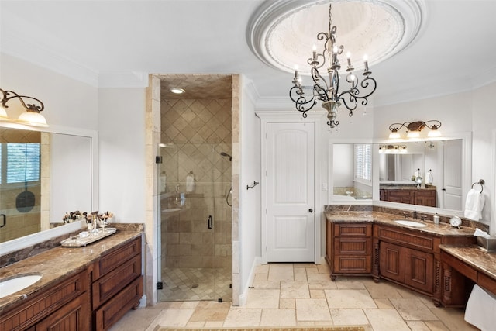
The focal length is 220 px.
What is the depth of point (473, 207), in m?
2.480
